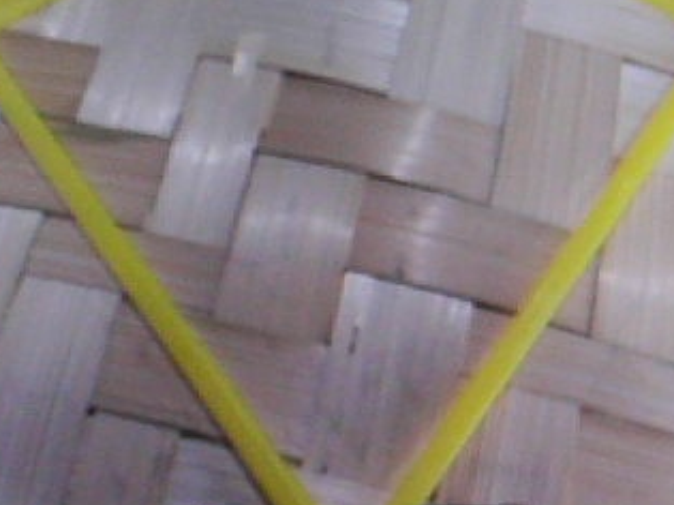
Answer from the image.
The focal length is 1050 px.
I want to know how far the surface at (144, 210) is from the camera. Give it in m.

Approximately 0.145 m

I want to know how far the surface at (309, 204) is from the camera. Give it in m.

Approximately 0.145 m

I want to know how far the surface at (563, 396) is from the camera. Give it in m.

Approximately 0.140 m

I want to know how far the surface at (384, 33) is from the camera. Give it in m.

Approximately 0.156 m

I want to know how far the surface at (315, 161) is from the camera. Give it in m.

Approximately 0.147 m

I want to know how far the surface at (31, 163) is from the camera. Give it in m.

Approximately 0.149 m

